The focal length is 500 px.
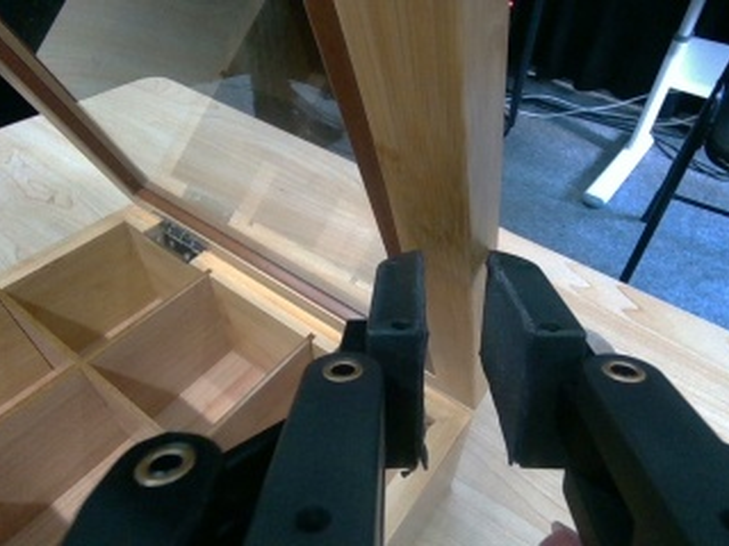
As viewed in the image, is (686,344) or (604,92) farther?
(604,92)

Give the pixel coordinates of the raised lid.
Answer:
(424, 126)

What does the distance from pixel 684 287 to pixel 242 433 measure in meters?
1.274

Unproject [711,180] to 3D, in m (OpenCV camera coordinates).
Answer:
(1.113, -0.296, 1.489)

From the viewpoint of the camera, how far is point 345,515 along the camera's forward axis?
0.049m

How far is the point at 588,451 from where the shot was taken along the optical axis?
0.226ft

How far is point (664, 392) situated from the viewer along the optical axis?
6.3 centimetres

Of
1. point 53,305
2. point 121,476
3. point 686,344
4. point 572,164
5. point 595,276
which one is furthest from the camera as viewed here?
point 572,164

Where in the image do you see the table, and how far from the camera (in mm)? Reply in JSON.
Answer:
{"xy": [707, 376], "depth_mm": 297}

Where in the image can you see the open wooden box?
[94, 342]

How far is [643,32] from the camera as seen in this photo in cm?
165.6

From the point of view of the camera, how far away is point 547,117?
5.820 feet

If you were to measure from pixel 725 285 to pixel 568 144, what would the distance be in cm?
70.6

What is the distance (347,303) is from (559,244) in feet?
3.874

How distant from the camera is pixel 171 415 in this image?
27.9 centimetres

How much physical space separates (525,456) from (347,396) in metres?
0.036

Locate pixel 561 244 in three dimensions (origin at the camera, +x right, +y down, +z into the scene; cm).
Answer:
(53.0, -7.7, 128.6)

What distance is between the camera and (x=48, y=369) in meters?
0.293

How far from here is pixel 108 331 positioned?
0.313 meters

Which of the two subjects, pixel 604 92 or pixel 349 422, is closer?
pixel 349 422
